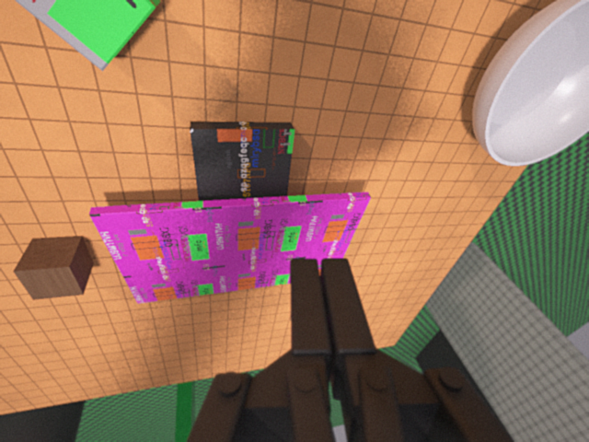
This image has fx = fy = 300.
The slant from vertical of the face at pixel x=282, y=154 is 90 deg.
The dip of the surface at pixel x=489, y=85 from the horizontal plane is 79 deg.
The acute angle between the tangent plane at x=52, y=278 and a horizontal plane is 0 deg.
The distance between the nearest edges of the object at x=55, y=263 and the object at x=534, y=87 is 239mm.
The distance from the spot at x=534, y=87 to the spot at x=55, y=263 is 299mm.
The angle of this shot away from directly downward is 43 deg.
